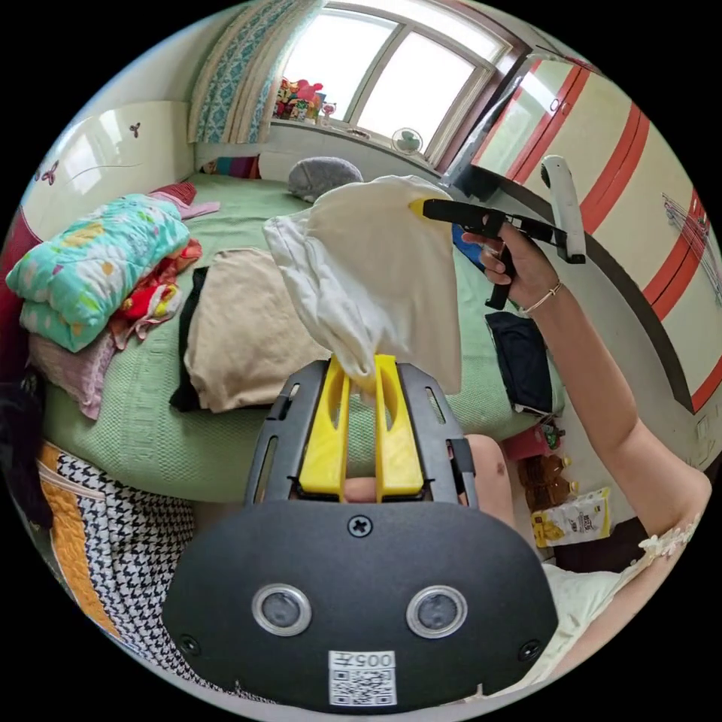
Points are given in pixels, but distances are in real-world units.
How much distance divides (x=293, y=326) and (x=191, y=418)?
0.874ft

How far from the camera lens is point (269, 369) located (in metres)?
0.333

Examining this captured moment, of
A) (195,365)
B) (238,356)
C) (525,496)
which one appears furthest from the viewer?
(525,496)

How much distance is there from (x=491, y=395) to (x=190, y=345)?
2.610ft

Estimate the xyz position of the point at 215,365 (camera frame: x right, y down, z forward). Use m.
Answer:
(-0.214, 0.001, 0.258)

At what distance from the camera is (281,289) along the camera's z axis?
410mm

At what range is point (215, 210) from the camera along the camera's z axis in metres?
0.663

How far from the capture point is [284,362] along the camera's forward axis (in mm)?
359

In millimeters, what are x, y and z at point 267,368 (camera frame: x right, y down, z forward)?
(-163, 7, 330)

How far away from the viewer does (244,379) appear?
0.293 m

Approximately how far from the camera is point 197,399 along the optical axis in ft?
0.996

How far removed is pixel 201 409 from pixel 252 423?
0.105 metres

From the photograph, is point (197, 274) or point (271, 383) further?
point (197, 274)

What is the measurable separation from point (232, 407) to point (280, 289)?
258 millimetres

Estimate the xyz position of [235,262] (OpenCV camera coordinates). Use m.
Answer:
(-0.276, -0.215, 0.368)

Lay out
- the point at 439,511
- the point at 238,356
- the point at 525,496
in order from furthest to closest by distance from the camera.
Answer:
the point at 525,496 > the point at 238,356 > the point at 439,511

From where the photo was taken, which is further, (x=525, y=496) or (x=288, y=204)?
(x=525, y=496)

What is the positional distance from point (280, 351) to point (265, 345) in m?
0.031

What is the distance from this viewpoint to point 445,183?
46.69 inches

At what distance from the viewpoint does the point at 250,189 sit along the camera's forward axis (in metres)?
0.893

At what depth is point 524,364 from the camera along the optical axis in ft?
2.297

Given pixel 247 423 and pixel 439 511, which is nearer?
pixel 439 511

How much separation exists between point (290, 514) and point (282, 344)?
0.354 m
